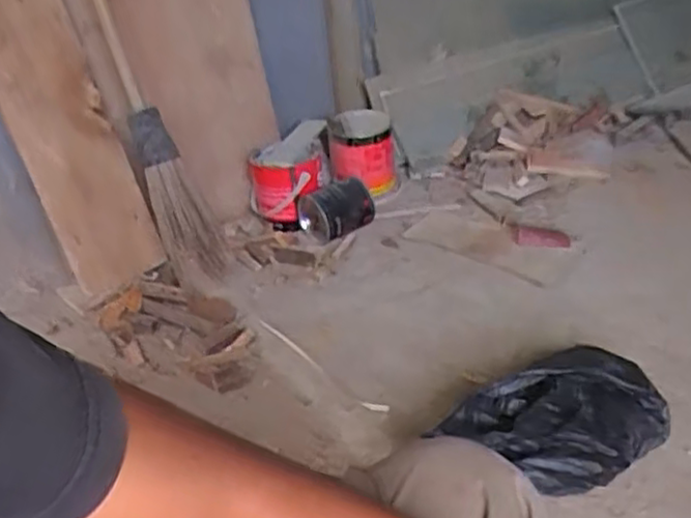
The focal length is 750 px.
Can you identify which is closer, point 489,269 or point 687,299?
point 687,299

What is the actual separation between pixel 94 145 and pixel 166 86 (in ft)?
0.77

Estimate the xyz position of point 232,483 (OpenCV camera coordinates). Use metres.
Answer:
(-0.050, 0.100, 0.334)

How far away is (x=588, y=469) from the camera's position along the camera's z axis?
3.000 ft

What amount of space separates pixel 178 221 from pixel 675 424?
0.94 meters

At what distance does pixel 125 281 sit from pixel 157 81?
455 mm

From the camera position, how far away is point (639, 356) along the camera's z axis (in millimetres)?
1113

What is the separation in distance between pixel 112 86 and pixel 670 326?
1.09 m

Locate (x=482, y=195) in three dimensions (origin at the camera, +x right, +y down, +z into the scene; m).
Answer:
(0.306, -0.143, 1.665)

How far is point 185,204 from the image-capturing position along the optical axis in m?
1.43

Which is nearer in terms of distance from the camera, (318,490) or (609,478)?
(318,490)

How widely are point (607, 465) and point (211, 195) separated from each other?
106.9cm

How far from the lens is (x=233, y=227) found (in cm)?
165.8

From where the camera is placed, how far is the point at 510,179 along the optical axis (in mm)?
1655

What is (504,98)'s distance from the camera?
1878mm

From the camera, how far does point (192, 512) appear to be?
12.61 inches

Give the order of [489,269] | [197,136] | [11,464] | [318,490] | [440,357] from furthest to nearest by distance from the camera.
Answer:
1. [197,136]
2. [489,269]
3. [440,357]
4. [318,490]
5. [11,464]

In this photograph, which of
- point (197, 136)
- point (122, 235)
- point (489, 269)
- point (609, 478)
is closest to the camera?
point (609, 478)

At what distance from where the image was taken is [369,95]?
1890mm

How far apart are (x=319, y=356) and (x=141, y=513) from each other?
902 millimetres

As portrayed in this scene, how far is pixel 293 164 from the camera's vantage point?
5.100 feet

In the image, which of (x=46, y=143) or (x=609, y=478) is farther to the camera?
(x=46, y=143)

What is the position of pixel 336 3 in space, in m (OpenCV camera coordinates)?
(-0.023, -0.642, 1.880)
